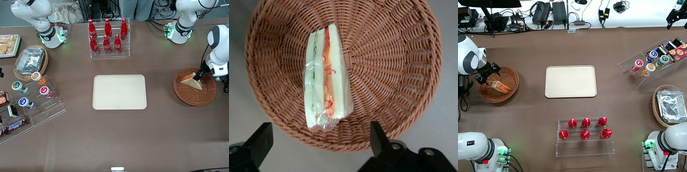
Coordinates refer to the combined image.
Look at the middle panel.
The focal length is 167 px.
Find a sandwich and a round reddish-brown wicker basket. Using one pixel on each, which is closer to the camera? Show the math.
Sandwich: pixel (325, 80), depth ≈ 20.8 cm
Round reddish-brown wicker basket: pixel (402, 51), depth ≈ 27.9 cm
Compare the depths: 20.8 < 27.9
Answer: sandwich
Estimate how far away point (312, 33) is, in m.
0.27
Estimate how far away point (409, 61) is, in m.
0.28
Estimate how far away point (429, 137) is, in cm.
32.8
